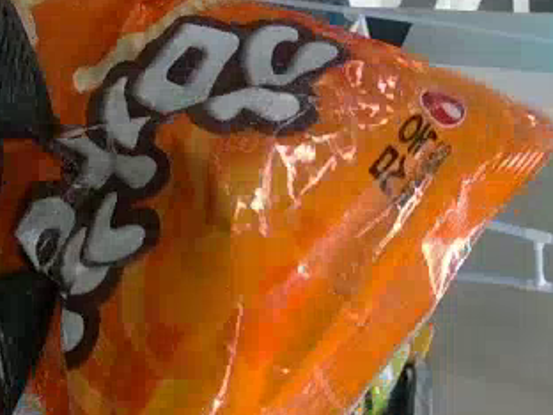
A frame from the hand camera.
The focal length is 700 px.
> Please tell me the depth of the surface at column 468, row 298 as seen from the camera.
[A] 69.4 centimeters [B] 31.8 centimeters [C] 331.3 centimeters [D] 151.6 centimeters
D
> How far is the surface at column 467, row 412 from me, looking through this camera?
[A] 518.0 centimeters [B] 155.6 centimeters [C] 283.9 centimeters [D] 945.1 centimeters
B
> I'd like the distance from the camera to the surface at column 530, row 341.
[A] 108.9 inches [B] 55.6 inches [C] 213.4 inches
B
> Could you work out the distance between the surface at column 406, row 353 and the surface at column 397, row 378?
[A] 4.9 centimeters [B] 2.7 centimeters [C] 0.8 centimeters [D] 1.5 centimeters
A
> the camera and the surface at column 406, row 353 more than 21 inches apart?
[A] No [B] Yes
B
